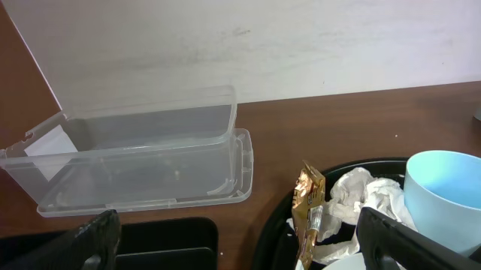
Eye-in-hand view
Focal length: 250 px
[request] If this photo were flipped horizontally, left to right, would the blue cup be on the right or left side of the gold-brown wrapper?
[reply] left
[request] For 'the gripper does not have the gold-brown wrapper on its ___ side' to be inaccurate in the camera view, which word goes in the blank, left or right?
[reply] right
